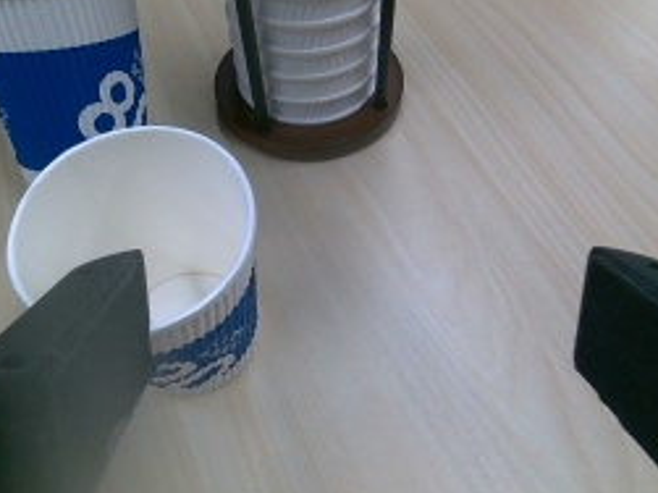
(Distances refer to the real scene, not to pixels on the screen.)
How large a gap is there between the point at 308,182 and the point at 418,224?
6.1 cm

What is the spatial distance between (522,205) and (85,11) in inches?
8.47

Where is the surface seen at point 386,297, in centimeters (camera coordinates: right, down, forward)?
(2.6, 2.3, 26.2)

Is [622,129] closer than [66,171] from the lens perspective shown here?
No

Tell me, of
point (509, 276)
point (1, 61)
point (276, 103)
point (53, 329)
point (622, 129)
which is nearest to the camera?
point (53, 329)

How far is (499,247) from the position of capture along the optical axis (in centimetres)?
27.5

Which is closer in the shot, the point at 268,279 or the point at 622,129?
the point at 268,279

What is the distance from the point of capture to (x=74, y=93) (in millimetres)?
228

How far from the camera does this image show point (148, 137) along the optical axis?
198mm

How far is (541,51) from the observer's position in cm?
34.7

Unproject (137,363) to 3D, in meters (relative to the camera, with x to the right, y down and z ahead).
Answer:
(-0.031, 0.019, 0.092)

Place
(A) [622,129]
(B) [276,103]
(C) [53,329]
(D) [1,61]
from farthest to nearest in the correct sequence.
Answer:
(A) [622,129] → (B) [276,103] → (D) [1,61] → (C) [53,329]

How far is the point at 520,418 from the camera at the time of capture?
23.3 cm

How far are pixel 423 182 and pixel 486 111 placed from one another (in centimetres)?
6.4

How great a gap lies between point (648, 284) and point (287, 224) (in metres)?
0.21

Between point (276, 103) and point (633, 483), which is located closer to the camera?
point (633, 483)

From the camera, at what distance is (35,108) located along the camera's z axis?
22.9cm

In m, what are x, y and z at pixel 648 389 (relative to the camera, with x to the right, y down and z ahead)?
(0.046, 0.021, 0.083)

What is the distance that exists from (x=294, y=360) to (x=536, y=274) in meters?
0.12

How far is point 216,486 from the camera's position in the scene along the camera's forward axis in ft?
0.72

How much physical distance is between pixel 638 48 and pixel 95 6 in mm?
308

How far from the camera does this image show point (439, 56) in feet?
1.14

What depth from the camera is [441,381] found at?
0.791ft
